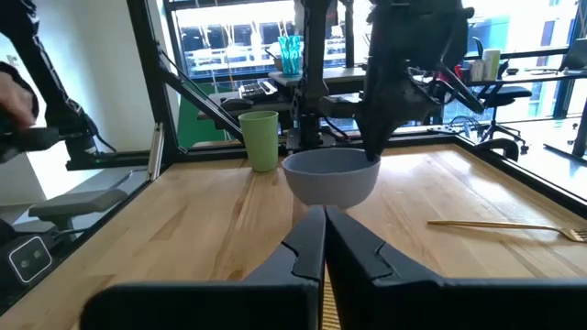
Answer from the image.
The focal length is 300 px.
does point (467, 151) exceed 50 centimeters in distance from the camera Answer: Yes
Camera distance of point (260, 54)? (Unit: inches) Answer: 132.8 inches
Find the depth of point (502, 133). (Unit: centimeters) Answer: 321.6 centimeters
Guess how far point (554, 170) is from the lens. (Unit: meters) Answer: 2.529 meters
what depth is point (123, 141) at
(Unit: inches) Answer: 131.8 inches
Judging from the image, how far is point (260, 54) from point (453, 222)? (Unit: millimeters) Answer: 3313 millimeters
